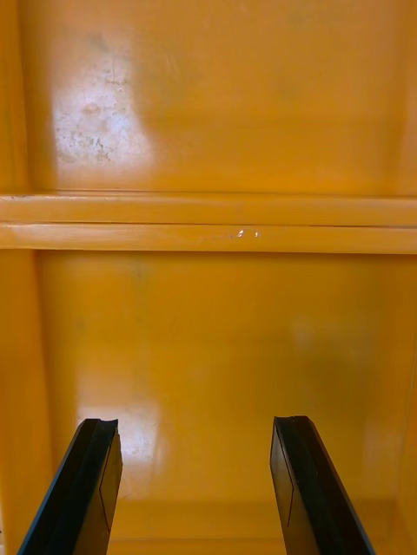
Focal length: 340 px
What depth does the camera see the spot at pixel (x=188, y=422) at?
Its depth is about 11.2 inches.
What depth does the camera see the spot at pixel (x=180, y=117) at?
Its depth is about 9.4 inches.
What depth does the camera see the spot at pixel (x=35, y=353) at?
Its depth is about 10.4 inches.
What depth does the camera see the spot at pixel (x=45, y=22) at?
Its depth is about 8.9 inches.
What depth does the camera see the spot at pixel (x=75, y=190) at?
Its depth is about 9.8 inches.
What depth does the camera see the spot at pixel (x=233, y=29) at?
Its depth is about 9.0 inches.
